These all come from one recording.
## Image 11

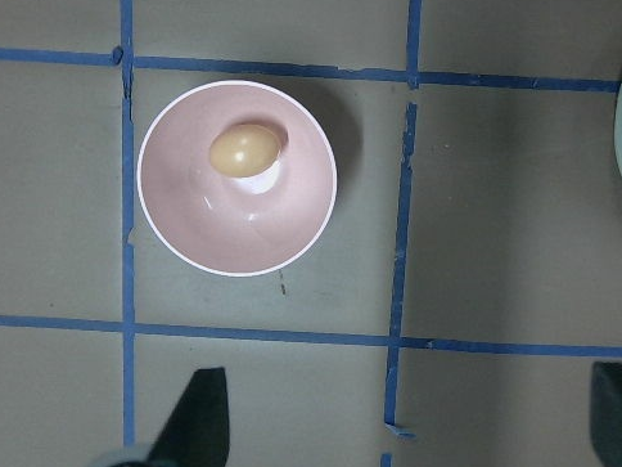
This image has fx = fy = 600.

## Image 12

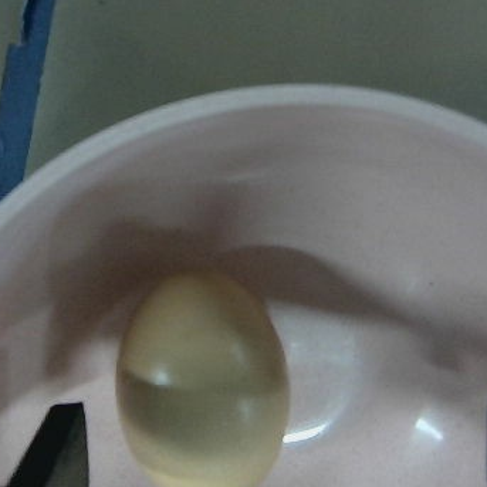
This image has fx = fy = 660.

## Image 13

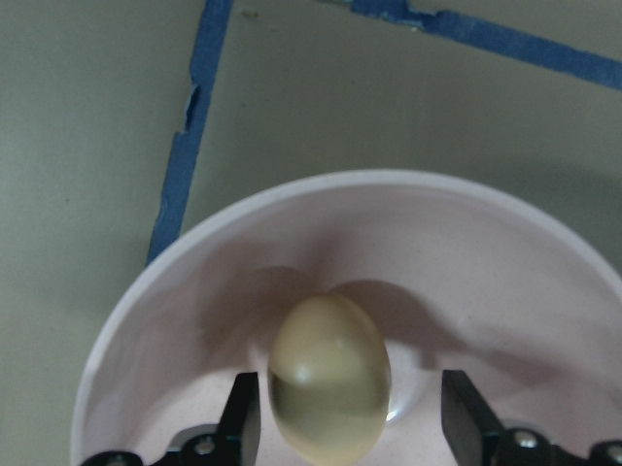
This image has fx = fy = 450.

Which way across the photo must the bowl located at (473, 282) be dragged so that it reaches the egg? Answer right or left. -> left
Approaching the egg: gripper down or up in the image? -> up
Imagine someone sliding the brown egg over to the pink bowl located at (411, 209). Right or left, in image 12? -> right
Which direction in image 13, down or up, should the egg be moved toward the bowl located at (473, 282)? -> up
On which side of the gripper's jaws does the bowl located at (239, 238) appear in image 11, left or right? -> left
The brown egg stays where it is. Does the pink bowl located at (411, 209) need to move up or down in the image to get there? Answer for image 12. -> down
